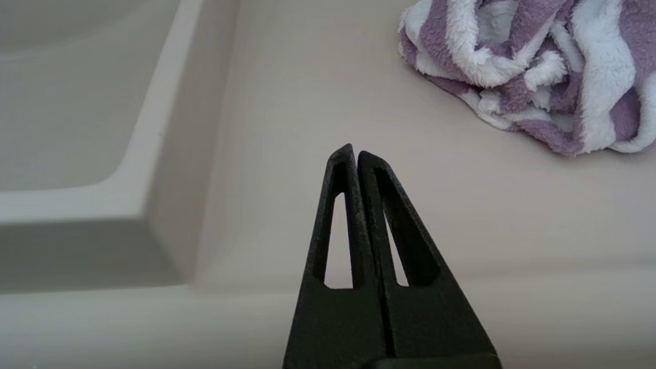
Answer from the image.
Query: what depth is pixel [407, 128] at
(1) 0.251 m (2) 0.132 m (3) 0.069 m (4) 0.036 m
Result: 1
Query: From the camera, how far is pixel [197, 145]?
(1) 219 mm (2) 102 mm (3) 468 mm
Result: 1
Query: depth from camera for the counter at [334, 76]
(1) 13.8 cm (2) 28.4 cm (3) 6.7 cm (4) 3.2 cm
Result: 2
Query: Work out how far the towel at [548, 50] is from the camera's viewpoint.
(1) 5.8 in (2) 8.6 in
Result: 2
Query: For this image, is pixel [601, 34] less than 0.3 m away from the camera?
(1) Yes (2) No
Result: 1
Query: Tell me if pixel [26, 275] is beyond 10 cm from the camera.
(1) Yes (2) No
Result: 1
